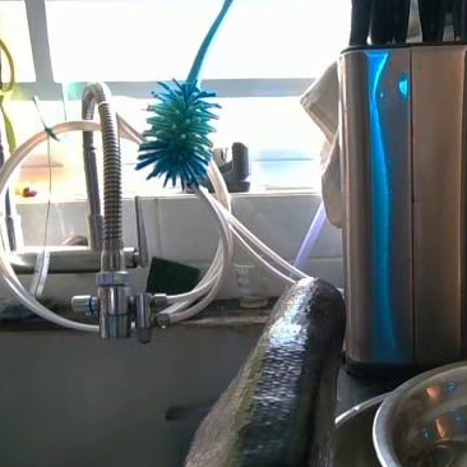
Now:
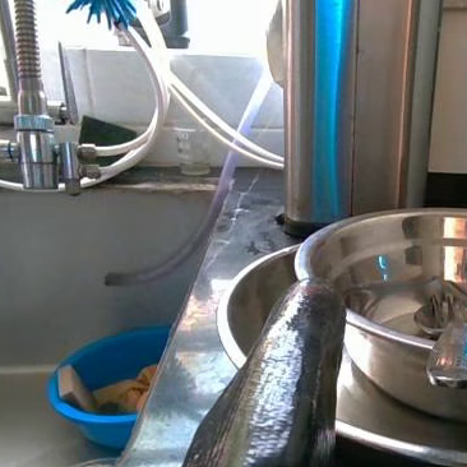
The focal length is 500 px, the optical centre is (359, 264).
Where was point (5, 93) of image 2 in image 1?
[86, 243]
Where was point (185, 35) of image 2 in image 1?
[246, 179]
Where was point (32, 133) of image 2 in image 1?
[111, 288]
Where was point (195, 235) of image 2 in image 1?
hidden
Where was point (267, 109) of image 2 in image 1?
[323, 240]
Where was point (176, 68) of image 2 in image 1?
[237, 209]
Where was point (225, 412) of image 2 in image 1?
on the gripper
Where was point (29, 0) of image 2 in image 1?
[117, 172]
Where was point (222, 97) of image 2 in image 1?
[280, 233]
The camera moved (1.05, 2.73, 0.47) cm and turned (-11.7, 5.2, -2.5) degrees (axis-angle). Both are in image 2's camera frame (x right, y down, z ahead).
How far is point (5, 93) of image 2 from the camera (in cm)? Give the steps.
Match in image 1: (86, 243)
Lens distortion: too large to triangulate
Depth ≈ 51.1 cm
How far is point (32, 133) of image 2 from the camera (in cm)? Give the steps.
Match in image 1: (111, 288)
Lens distortion: small
With the camera's turn undone = (111, 288) rotated by (11.7, -5.2, 2.5) degrees = (49, 171)
Shift in y = 171 - 133 = 38 px
Pixels from centre = 171 - 264 = -93 px
Depth = (focal length × move down - pixels from centre × move ahead) / shift = (500 × 2.73 - (-93) × 0.47) / 38 = (1365 - (-43.71)) / 38 = 1408.71 / 38 = 37.1 cm
